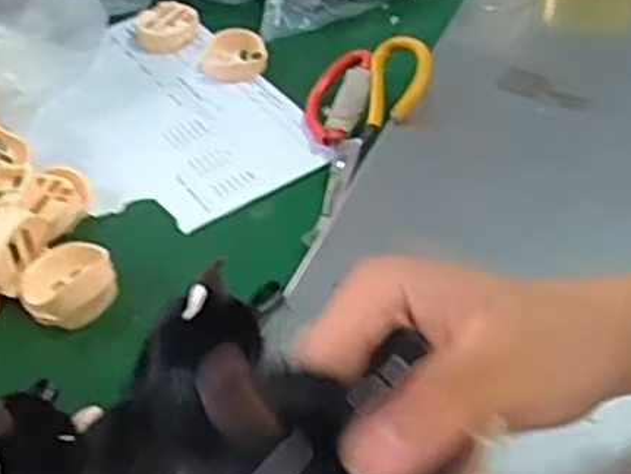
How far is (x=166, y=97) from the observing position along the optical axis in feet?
2.330

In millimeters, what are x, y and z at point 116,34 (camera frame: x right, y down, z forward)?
(-185, -188, 773)

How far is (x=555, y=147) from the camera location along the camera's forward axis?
0.594 m

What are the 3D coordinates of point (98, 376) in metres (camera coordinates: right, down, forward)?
(-0.136, 0.088, 0.528)

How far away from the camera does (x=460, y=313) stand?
0.254 m

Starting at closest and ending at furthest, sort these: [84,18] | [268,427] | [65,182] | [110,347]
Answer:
[268,427] < [110,347] < [65,182] < [84,18]

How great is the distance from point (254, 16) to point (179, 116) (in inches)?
7.07

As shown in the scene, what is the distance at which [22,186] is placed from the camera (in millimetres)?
608

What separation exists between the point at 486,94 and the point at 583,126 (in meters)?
0.077

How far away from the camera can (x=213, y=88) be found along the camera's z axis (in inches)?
28.06

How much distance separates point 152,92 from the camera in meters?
0.719

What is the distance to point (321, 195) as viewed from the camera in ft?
1.986

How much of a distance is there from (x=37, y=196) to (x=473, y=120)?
12.79 inches

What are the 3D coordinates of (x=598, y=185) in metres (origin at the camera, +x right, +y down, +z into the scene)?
(0.202, -0.037, 0.588)

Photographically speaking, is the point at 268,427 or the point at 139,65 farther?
the point at 139,65

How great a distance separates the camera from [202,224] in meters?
0.601

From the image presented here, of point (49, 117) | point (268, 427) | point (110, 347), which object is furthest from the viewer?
point (49, 117)

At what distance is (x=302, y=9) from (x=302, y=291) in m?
0.356

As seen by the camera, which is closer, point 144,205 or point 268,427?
point 268,427

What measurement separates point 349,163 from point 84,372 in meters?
0.234

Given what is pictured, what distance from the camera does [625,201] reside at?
0.591 m

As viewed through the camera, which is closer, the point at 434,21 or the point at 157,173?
the point at 157,173

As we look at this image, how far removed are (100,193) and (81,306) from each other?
12.1cm
